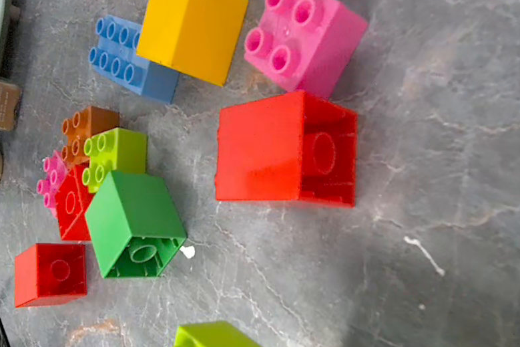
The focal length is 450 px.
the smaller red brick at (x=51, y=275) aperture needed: 0.046 m
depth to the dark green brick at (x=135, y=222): 0.205 m
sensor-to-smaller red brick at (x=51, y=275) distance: 0.281 m
